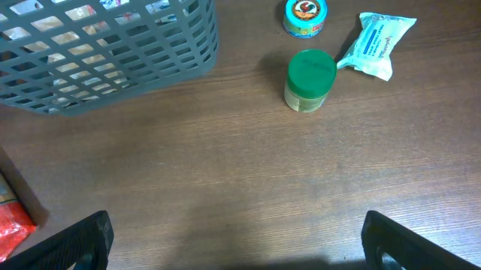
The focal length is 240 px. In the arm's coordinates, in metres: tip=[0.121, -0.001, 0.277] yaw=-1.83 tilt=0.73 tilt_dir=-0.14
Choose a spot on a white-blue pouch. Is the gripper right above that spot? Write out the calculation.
White-blue pouch: pixel (385, 27)
Spot straight below the gripper: (259, 212)
Error right in the picture ≈ 0.214 m
Error up in the picture ≈ 0.290 m
Picture right, in the arm's axes = (cos(yaw), sin(yaw)) = (cos(-1.83), sin(-1.83)) = (-0.256, -0.967)
Picture up, in the arm's axes = (-sin(yaw), cos(yaw)) = (0.967, -0.256)
Move = error right × picture right + error up × picture up = 0.214 × (-0.256, -0.967) + 0.290 × (0.967, -0.256) = (0.226, -0.281) m
New position = tip + move = (0.121, -0.001) + (0.226, -0.281) = (0.347, -0.282) m
Length of the move = √(0.226² + (-0.281)²) = 0.361 m
Lined up (within 0.02 m)? 0.361 ≥ 0.02, so no
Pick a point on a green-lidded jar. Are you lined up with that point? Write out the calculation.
Green-lidded jar: pixel (313, 70)
Spot straight below the gripper: (259, 212)
Error right in the picture ≈ 0.080 m
Error up in the picture ≈ 0.189 m
Picture right, in the arm's axes = (cos(yaw), sin(yaw)) = (cos(-1.83), sin(-1.83)) = (-0.256, -0.967)
Picture up, in the arm's axes = (-sin(yaw), cos(yaw)) = (0.967, -0.256)
Move = error right × picture right + error up × picture up = 0.080 × (-0.256, -0.967) + 0.189 × (0.967, -0.256) = (0.162, -0.126) m
New position = tip + move = (0.121, -0.001) + (0.162, -0.126) = (0.283, -0.127) m
Length of the move = √(0.162² + (-0.126)²) = 0.205 m
Lined up (within 0.02 m)? 0.205 ≥ 0.02, so no
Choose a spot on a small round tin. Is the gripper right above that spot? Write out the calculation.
Small round tin: pixel (306, 11)
Spot straight below the gripper: (259, 212)
Error right in the picture ≈ 0.090 m
Error up in the picture ≈ 0.336 m
Picture right, in the arm's axes = (cos(yaw), sin(yaw)) = (cos(-1.83), sin(-1.83)) = (-0.256, -0.967)
Picture up, in the arm's axes = (-sin(yaw), cos(yaw)) = (0.967, -0.256)
Move = error right × picture right + error up × picture up = 0.090 × (-0.256, -0.967) + 0.336 × (0.967, -0.256) = (0.302, -0.173) m
New position = tip + move = (0.121, -0.001) + (0.302, -0.173) = (0.423, -0.174) m
Length of the move = √(0.302² + (-0.173)²) = 0.348 m
Lined up (within 0.02 m)? 0.348 ≥ 0.02, so no
